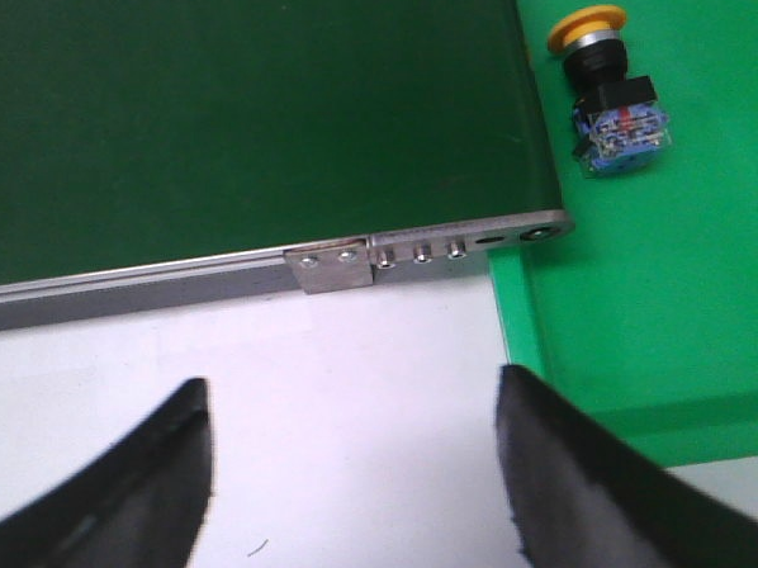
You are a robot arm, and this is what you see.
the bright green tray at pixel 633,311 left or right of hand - right
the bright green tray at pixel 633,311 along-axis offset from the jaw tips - 16.1 centimeters
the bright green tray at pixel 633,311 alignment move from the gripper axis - right by 13.0 centimeters and down by 5.7 centimeters
